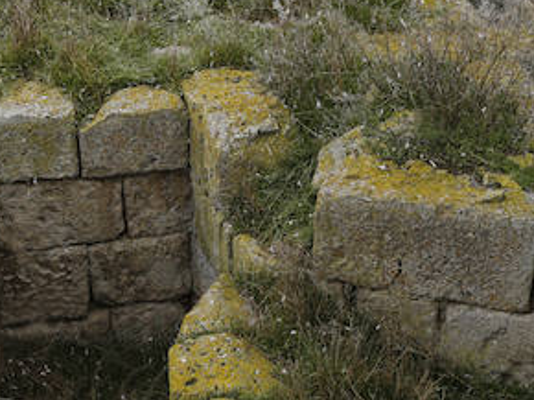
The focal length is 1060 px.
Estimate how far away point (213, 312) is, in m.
3.688
